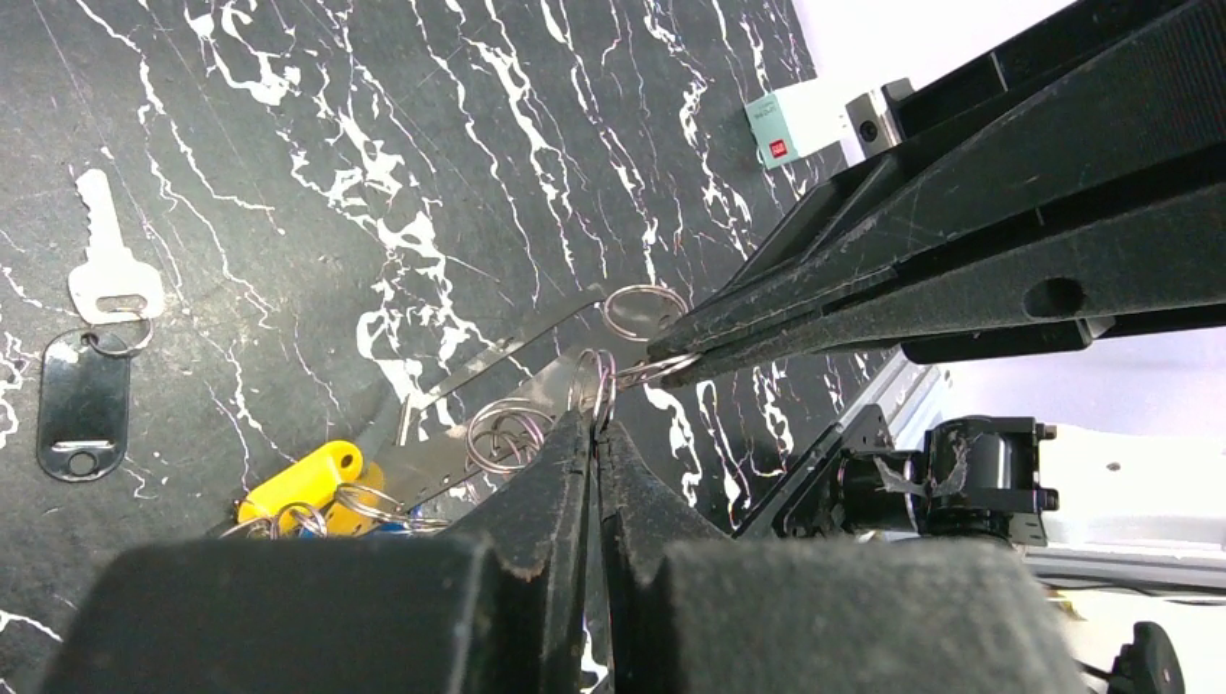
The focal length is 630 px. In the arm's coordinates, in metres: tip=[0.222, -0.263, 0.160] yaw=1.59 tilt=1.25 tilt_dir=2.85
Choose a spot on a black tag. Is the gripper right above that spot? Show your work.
Black tag: at (87, 376)
Where the gripper would land: (355, 461)
Offset right in the image: about -0.089 m
Offset up in the image: about 0.022 m
Image right, in the arm's axes = (cos(yaw), sin(yaw)) = (cos(1.59), sin(1.59)) = (-0.019, 1.000)
Image up, in the arm's axes = (-sin(yaw), cos(yaw)) = (-1.000, -0.019)
Move = offset right * image right + offset up * image up = -0.089 * (-0.019, 1.000) + 0.022 * (-1.000, -0.019) = (-0.020, -0.089) m
Goal = tip + move = (0.222, -0.263) + (-0.020, -0.089) = (0.202, -0.352) m
Length of the move = sqrt((-0.020)^2 + (-0.089)^2) = 0.091 m
Lined up (within 0.02 m)? 0.091 >= 0.02, so no
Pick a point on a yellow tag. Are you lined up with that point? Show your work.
Yellow tag: at (304, 483)
Where the gripper would land: (355, 461)
Offset right in the image: about -0.020 m
Offset up in the image: about -0.010 m
Image right, in the arm's axes = (cos(yaw), sin(yaw)) = (cos(1.59), sin(1.59)) = (-0.019, 1.000)
Image up, in the arm's axes = (-sin(yaw), cos(yaw)) = (-1.000, -0.019)
Move = offset right * image right + offset up * image up = -0.020 * (-0.019, 1.000) + (-0.010) * (-1.000, -0.019) = (0.010, -0.020) m
Goal = tip + move = (0.222, -0.263) + (0.010, -0.020) = (0.232, -0.283) m
Length of the move = sqrt(0.010^2 + (-0.020)^2) = 0.022 m
Lined up (within 0.02 m)? 0.022 >= 0.02, so no
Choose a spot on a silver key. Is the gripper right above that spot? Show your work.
Silver key: at (113, 281)
Where the gripper would land: (355, 461)
Offset right in the image: about -0.088 m
Offset up in the image: about 0.055 m
Image right, in the arm's axes = (cos(yaw), sin(yaw)) = (cos(1.59), sin(1.59)) = (-0.019, 1.000)
Image up, in the arm's axes = (-sin(yaw), cos(yaw)) = (-1.000, -0.019)
Move = offset right * image right + offset up * image up = -0.088 * (-0.019, 1.000) + 0.055 * (-1.000, -0.019) = (-0.053, -0.089) m
Goal = tip + move = (0.222, -0.263) + (-0.053, -0.089) = (0.169, -0.352) m
Length of the move = sqrt((-0.053)^2 + (-0.089)^2) = 0.104 m
Lined up (within 0.02 m)? 0.104 >= 0.02, so no
